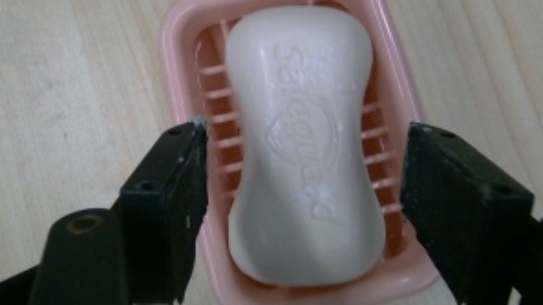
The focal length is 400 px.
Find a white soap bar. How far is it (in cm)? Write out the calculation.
Pixel: (306, 216)
Edge pixels: (302, 8), (308, 285)
Span in pixels = √((308 - 302)² + (285 - 8)²) = 277 px
Actual span ≈ 9.0 cm
Distance from the camera = focal length × actual span / span in pixels = 400 × 9.0 / 277 = 13.0 cm
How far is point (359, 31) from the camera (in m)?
0.133
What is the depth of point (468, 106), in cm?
17.5
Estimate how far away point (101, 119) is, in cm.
17.0
